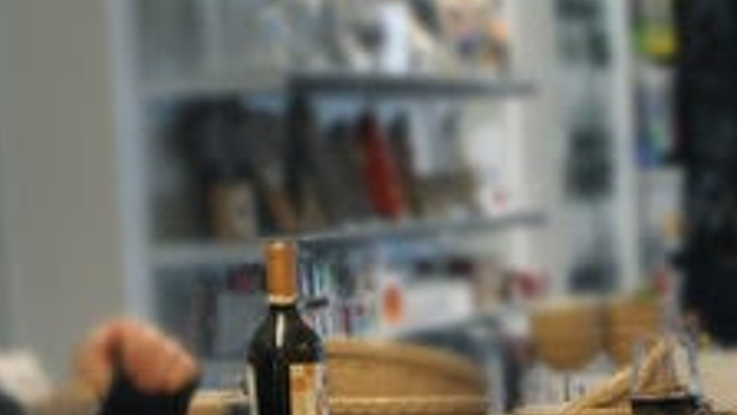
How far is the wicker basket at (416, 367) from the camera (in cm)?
364.5
